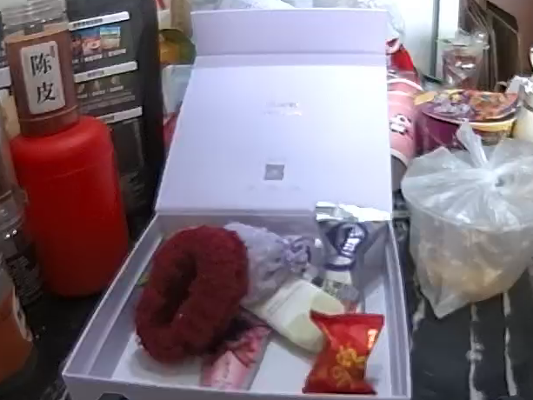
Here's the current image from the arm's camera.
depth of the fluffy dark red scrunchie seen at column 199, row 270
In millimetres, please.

375 mm

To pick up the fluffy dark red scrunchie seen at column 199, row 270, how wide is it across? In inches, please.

2.7 in

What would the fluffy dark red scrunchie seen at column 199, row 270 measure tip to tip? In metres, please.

0.106 m

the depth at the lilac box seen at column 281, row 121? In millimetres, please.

539 mm

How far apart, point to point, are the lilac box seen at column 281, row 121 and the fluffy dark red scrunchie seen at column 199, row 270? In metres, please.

0.226 m

